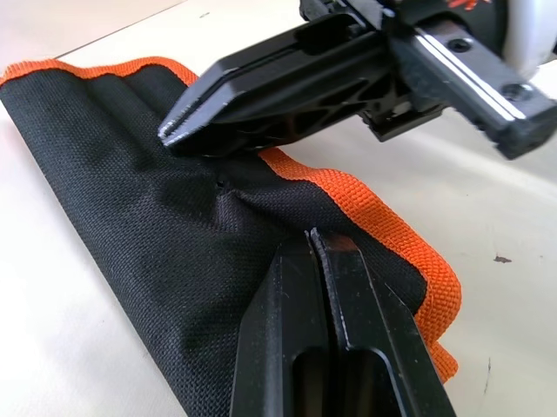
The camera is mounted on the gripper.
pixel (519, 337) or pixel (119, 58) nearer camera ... pixel (519, 337)
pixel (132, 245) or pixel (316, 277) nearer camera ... pixel (316, 277)
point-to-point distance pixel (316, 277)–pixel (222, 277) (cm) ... 2.7
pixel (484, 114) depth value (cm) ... 8.4
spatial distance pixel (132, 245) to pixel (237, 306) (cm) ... 3.3
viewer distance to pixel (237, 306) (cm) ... 8.4
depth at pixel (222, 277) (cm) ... 8.6
